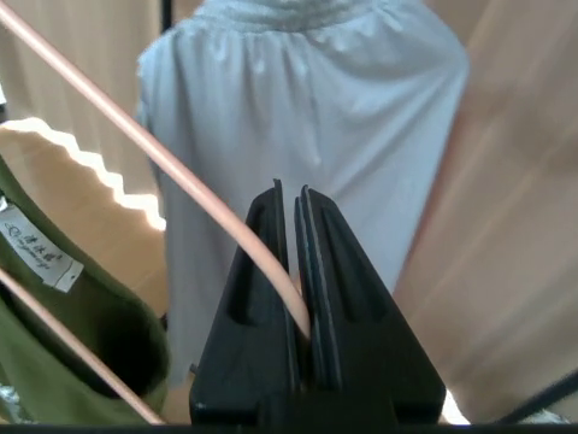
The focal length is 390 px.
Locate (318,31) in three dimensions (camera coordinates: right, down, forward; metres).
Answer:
(0.031, -0.191, 0.404)

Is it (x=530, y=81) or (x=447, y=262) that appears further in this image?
(x=447, y=262)

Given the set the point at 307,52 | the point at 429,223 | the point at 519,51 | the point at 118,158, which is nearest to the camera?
the point at 307,52

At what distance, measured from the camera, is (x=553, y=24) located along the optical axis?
0.56 metres

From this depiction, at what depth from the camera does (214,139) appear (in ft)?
1.46

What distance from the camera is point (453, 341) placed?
3.401 ft

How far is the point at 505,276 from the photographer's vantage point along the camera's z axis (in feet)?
2.75

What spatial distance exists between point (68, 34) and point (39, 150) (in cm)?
60.8

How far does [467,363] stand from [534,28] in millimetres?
833

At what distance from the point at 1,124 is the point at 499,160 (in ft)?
5.64

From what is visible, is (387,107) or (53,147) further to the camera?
(53,147)

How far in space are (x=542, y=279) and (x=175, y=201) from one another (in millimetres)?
733

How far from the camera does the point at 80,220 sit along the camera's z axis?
128.2cm

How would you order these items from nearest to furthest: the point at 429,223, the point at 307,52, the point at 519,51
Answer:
the point at 307,52, the point at 519,51, the point at 429,223

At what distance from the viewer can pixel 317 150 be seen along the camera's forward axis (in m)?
0.52

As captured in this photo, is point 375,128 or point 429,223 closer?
point 375,128

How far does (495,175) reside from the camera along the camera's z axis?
2.362ft

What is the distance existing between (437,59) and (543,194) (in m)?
0.39

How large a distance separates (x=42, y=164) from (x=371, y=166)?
130.7 cm

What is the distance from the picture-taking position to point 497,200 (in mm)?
747

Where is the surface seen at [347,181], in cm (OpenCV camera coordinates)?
(8.7, -5.3, 58.7)

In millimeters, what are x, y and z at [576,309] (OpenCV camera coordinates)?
(574, 185, 806)

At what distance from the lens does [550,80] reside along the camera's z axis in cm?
59.7
